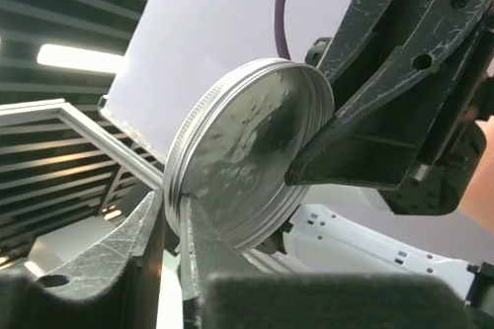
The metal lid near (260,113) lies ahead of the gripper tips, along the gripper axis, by 1.2 inches.
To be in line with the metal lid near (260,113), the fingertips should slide 1.3 inches right.
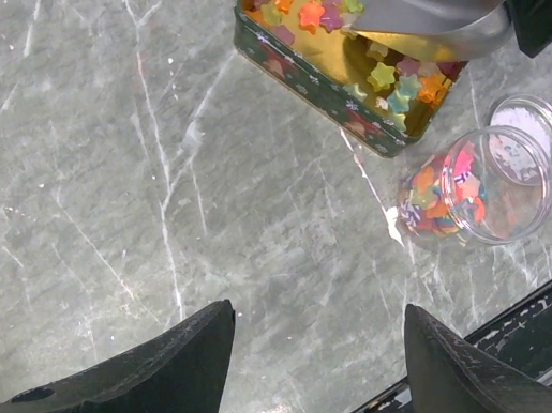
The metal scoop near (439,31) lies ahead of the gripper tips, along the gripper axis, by 9.5 inches.
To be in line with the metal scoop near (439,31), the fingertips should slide 2.9 inches right.
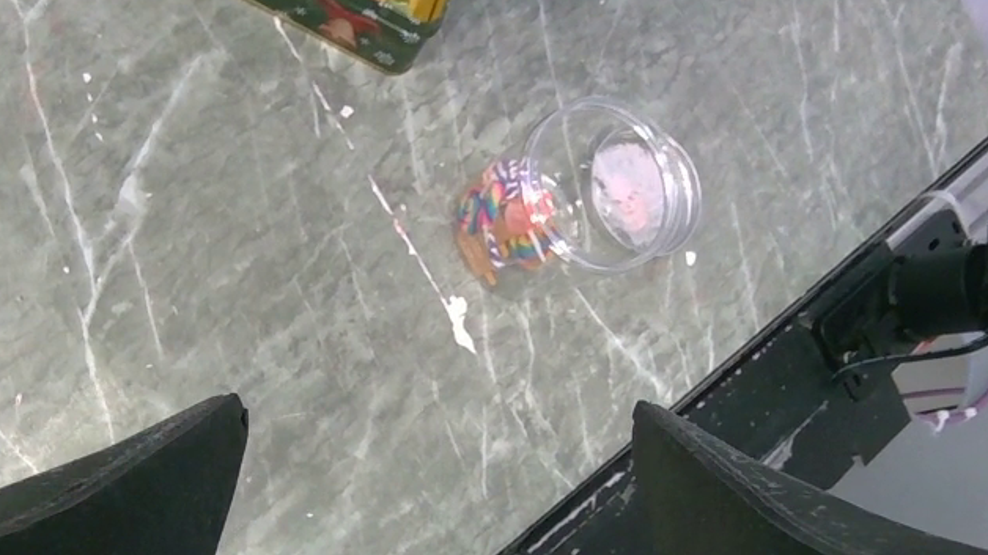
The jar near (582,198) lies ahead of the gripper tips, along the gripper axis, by 10.2 inches.
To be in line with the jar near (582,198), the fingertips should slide 3.1 inches right.
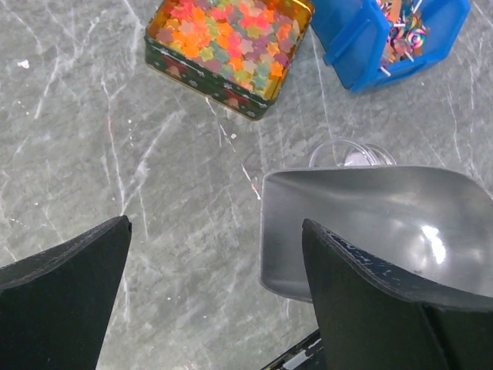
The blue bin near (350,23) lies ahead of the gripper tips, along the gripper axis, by 13.5 inches.
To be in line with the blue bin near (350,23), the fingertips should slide 6.2 inches right.
